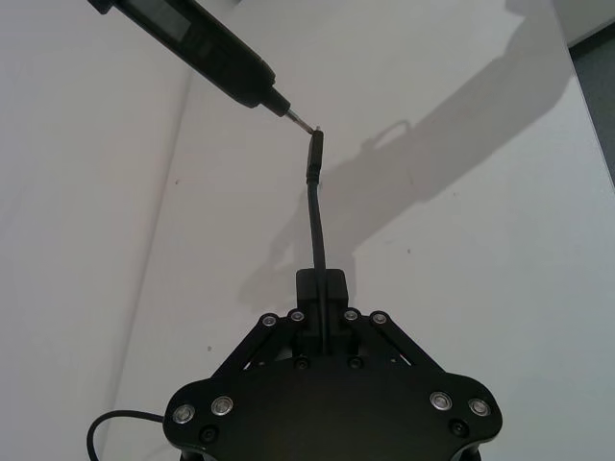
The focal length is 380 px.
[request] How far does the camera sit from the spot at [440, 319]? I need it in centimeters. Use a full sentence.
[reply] In camera coordinates, the spot at [440, 319] has a depth of 26.4 cm.
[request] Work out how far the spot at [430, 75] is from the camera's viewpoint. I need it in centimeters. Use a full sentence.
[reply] The camera sees the spot at [430, 75] at a depth of 37.2 cm.
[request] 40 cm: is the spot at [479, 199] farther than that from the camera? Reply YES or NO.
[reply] NO
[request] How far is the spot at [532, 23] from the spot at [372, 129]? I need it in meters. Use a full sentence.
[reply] A straight line from the spot at [532, 23] to the spot at [372, 129] would be 0.161 m long.
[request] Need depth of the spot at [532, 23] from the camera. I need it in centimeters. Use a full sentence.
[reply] The spot at [532, 23] lies at roughly 32.1 cm from the camera.
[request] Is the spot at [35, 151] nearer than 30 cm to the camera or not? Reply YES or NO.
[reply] NO
